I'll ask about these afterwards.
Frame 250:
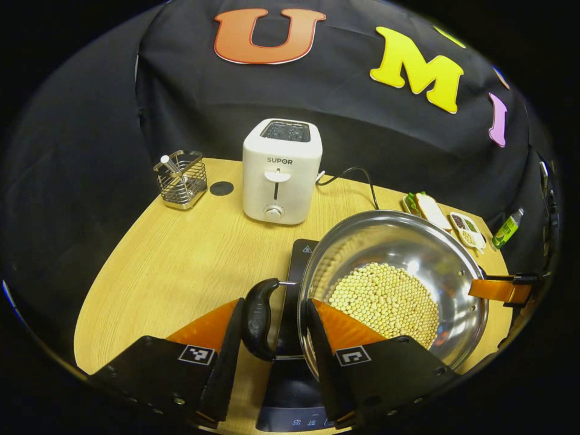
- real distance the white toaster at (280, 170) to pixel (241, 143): 32.1cm
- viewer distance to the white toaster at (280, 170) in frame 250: 25.6cm
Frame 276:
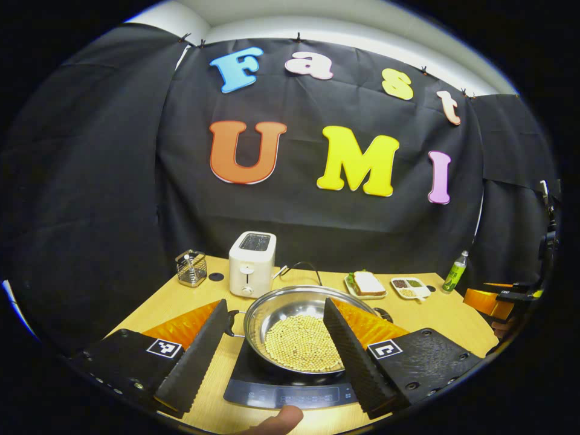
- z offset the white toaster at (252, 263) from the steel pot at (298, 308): 7.6cm
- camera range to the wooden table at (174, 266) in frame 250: 23.7cm
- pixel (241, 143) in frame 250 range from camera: 50.1cm
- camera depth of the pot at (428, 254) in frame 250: 23.0cm
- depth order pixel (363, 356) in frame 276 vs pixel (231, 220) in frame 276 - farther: pixel (231, 220) in frame 276
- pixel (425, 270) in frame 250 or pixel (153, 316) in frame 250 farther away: pixel (425, 270) in frame 250
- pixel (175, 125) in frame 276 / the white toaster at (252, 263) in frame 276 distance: 72.5cm
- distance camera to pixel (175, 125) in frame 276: 63.3cm
